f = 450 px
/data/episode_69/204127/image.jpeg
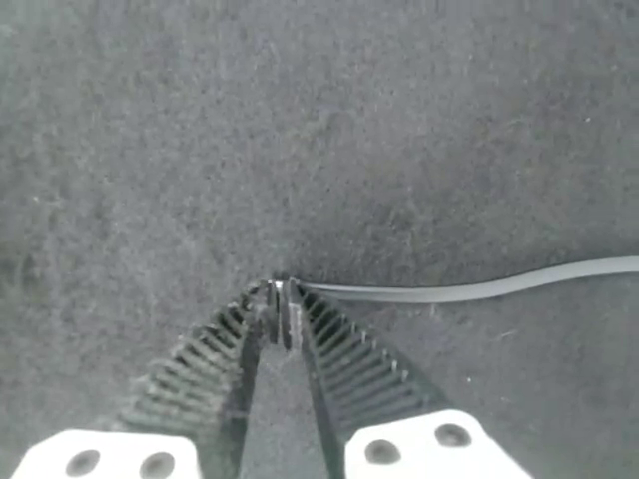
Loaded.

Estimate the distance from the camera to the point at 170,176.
12.5 centimetres
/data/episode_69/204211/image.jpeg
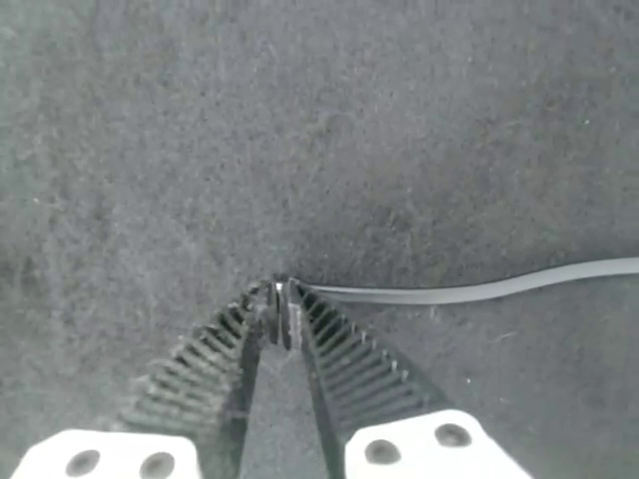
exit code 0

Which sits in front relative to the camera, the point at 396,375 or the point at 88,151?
the point at 396,375
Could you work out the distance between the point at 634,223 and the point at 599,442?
7.2 centimetres
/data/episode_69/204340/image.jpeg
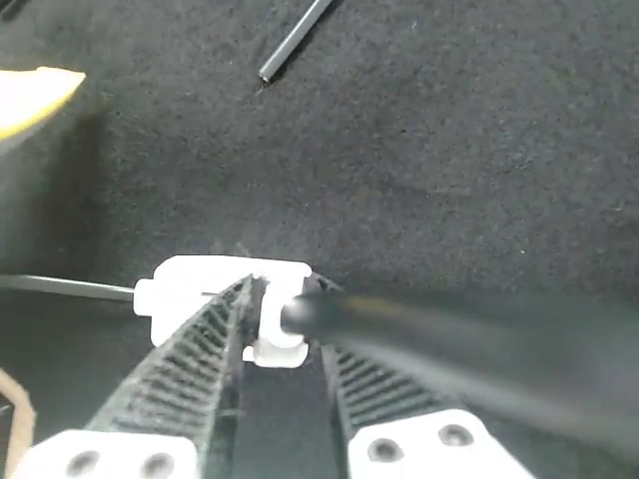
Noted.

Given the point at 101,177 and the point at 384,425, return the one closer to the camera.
the point at 384,425
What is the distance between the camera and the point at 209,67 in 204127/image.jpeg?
12.0 centimetres
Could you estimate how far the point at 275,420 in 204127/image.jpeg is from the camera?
14.0 centimetres
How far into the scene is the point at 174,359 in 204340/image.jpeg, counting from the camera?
9.4 centimetres
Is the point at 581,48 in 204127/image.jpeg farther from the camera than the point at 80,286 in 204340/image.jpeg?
no
